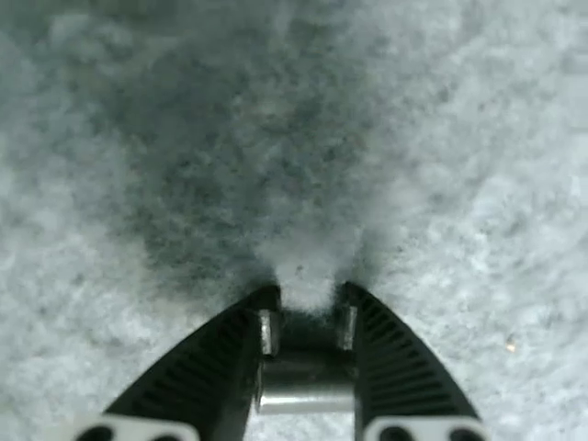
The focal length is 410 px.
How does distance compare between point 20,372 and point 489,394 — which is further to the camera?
point 489,394

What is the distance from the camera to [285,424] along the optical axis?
0.482 feet

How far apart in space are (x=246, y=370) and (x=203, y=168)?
2.20 inches

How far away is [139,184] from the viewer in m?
0.116

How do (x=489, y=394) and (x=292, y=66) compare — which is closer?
(x=292, y=66)

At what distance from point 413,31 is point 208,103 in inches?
2.38

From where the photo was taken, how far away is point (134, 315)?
126mm

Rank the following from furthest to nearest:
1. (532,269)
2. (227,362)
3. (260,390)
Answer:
(532,269)
(260,390)
(227,362)

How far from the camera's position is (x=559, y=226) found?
0.458 feet

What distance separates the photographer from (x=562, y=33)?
12.2 cm

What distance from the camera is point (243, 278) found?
12.9 centimetres

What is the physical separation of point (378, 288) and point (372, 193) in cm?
3.2

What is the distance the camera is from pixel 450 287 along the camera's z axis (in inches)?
5.51

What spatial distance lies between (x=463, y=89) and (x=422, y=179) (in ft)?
0.093

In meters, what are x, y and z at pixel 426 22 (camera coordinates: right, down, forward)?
(0.034, -0.055, 0.116)

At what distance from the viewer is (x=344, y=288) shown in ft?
0.437

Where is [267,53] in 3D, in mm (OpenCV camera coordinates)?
(-10, -45, 112)
